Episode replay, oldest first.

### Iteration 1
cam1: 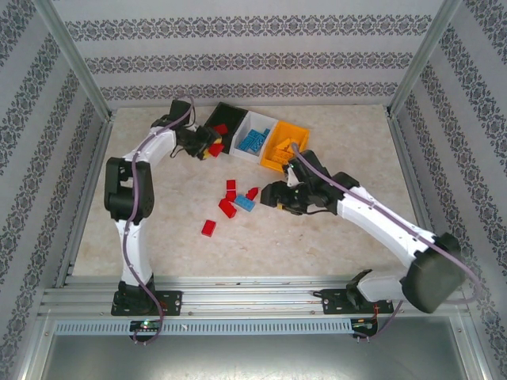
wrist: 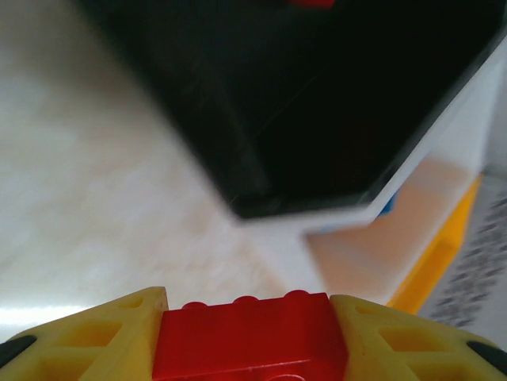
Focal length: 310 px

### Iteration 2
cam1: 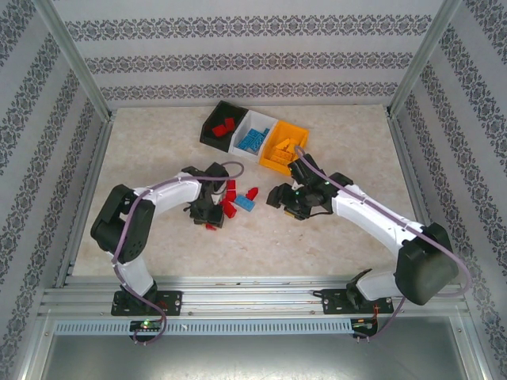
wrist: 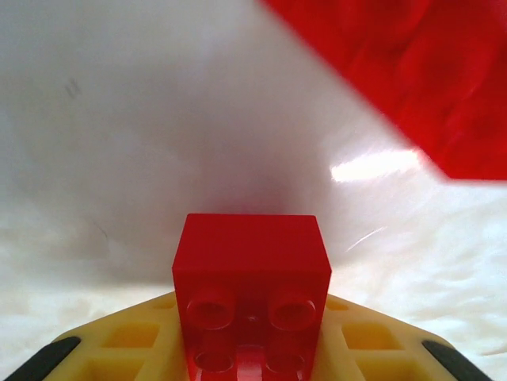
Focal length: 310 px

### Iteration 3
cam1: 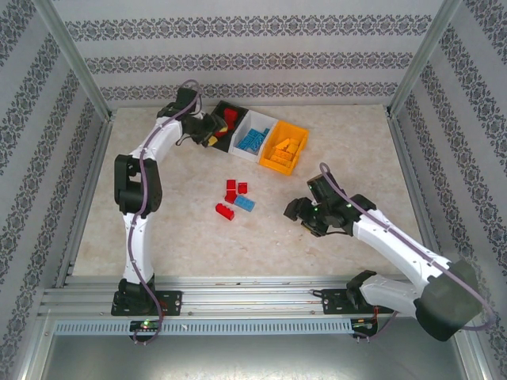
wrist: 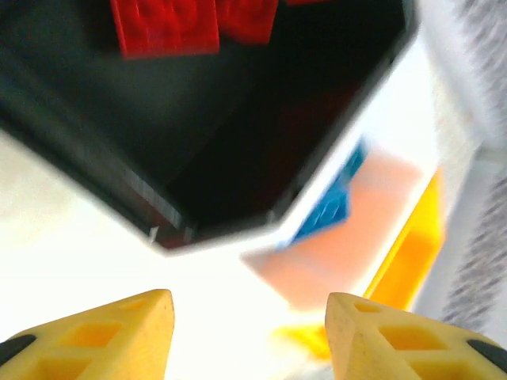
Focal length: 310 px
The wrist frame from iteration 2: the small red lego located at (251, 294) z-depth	65 mm.
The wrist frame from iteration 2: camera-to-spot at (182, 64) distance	70 mm.
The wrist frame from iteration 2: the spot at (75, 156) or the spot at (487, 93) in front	The spot at (487, 93).
